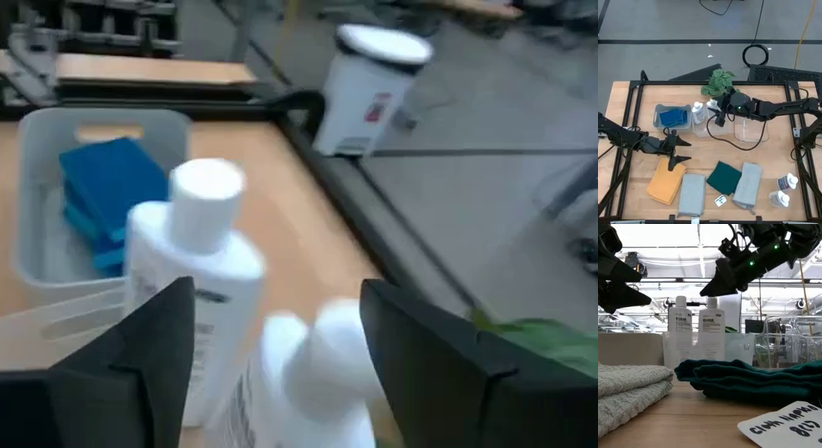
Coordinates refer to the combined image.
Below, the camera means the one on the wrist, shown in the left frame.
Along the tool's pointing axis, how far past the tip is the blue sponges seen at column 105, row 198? 19.3cm
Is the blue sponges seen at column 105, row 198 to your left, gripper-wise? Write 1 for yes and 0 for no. 1
